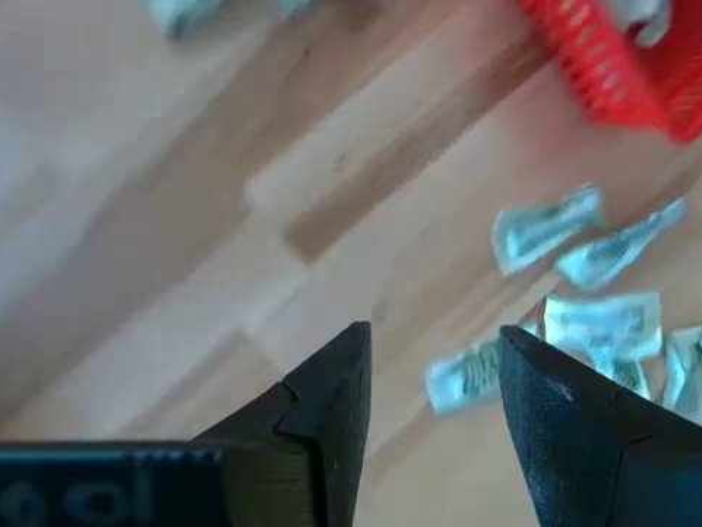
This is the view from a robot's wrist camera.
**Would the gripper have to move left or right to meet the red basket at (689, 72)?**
Right

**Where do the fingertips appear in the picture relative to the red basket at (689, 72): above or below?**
Below

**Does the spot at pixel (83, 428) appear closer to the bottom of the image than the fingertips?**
Yes

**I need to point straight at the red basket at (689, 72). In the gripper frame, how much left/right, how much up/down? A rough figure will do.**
12 cm to the right; 7 cm up

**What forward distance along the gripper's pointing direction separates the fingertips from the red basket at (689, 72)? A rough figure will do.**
Around 14 cm

